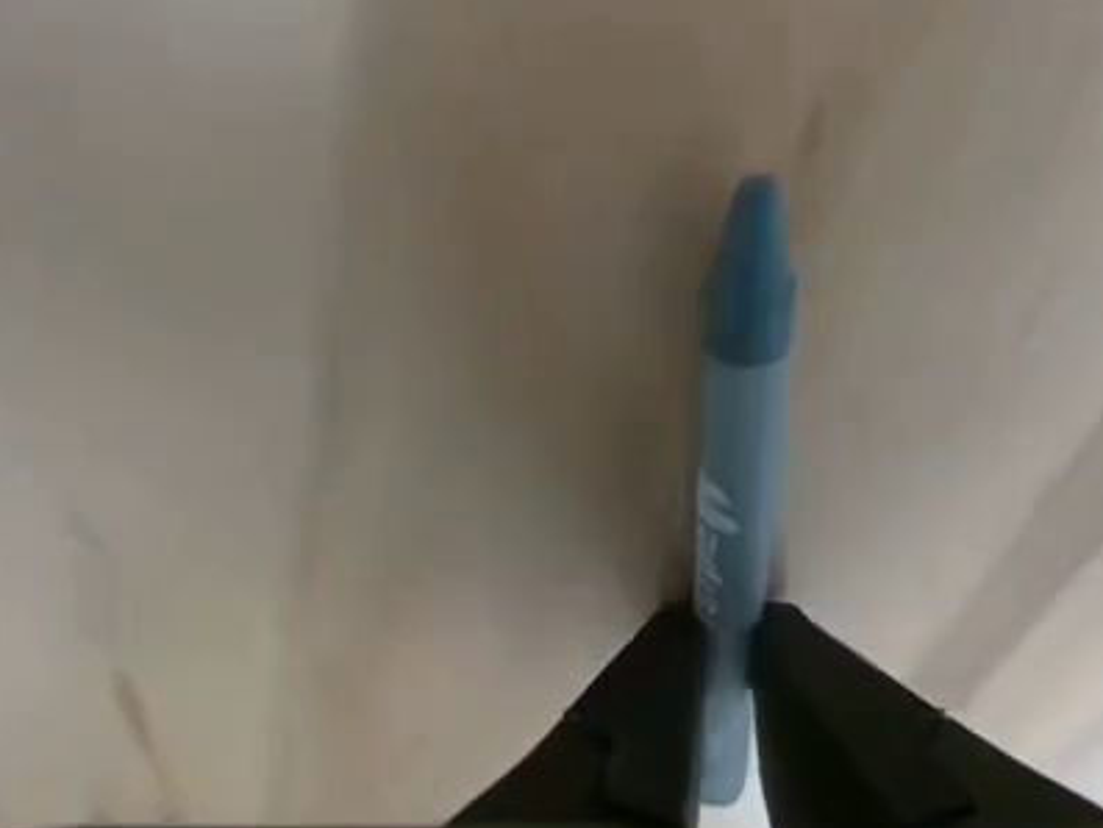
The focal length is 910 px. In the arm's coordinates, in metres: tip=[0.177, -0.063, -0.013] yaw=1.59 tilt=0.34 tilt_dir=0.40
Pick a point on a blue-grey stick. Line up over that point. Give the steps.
Blue-grey stick: pixel (751, 287)
Spot straight below the gripper: (735, 635)
Error right in the image ≈ -0.003 m
Error up in the image ≈ 0.049 m
Image right, in the arm's axes = (cos(yaw), sin(yaw)) = (cos(1.59), sin(1.59)) = (-0.019, 1.000)
Image up, in the arm's axes = (-sin(yaw), cos(yaw)) = (-1.000, -0.019)
Move = error right × image right + error up × image up = -0.003 × (-0.019, 1.000) + 0.049 × (-1.000, -0.019) = (-0.049, -0.004) m
New position = tip + move = (0.177, -0.063) + (-0.049, -0.004) = (0.128, -0.067) m
Length of the move = √((-0.049)² + (-0.004)²) = 0.049 m
Lined up before the move (within 0.02 m)? 0.049 ≥ 0.02, so no
